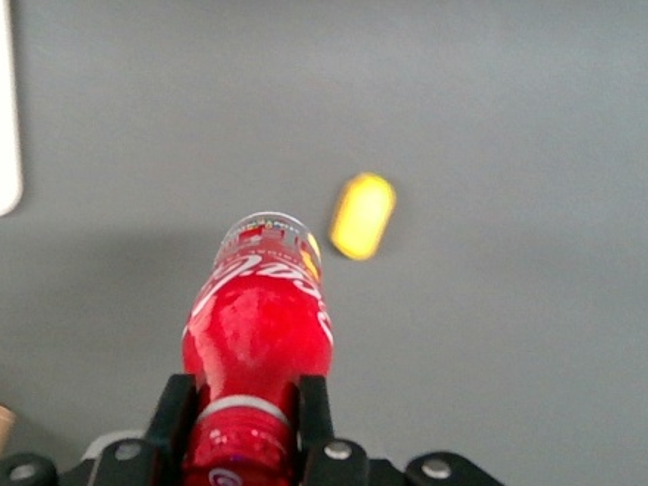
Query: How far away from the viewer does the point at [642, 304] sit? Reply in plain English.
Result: The depth is 637 millimetres.
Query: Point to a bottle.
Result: [255, 336]
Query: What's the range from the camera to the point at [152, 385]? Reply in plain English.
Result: The point at [152, 385] sits about 611 millimetres away.
